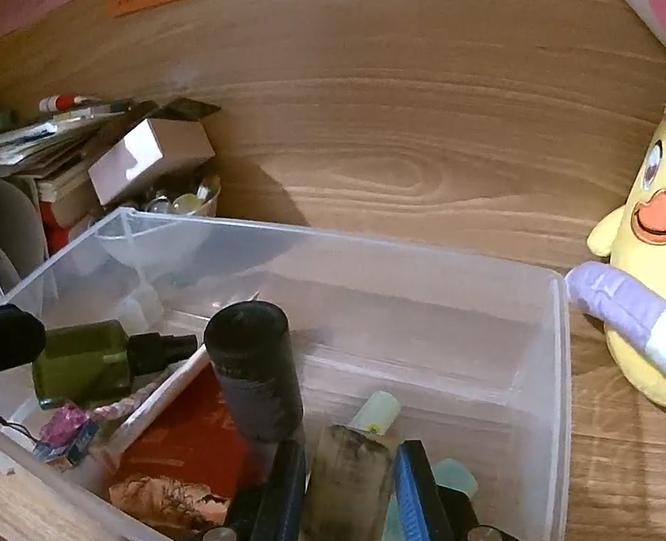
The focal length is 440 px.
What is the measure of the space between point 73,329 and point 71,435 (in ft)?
0.18

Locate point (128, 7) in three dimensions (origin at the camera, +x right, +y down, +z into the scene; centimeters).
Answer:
(-17.1, -23.2, 29.8)

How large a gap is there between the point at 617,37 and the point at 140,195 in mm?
353

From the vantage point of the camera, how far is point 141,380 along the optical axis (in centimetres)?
21.0

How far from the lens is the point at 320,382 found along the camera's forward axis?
0.23 metres

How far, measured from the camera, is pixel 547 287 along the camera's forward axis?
180 mm

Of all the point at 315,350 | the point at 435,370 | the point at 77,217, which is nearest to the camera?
the point at 435,370

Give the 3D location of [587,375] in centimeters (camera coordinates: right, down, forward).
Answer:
(14.8, 5.6, 22.0)

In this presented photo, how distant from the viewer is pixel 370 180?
328 mm

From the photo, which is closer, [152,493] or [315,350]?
[152,493]

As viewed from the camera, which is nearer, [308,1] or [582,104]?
[582,104]

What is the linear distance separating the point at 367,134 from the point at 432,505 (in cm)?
27.4

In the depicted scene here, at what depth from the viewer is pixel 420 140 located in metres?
0.30

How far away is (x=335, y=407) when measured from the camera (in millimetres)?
215

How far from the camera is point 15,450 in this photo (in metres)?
0.11

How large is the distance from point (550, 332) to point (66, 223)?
0.34 metres

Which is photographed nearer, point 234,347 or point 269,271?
point 234,347

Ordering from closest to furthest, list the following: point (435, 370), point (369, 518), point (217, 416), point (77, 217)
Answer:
1. point (369, 518)
2. point (217, 416)
3. point (435, 370)
4. point (77, 217)

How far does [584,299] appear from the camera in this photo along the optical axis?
0.630ft

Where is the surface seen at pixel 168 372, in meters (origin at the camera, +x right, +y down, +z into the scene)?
(-0.089, 0.052, 0.221)

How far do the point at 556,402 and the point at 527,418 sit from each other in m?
0.05

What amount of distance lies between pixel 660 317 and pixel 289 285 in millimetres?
182

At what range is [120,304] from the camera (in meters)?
0.26
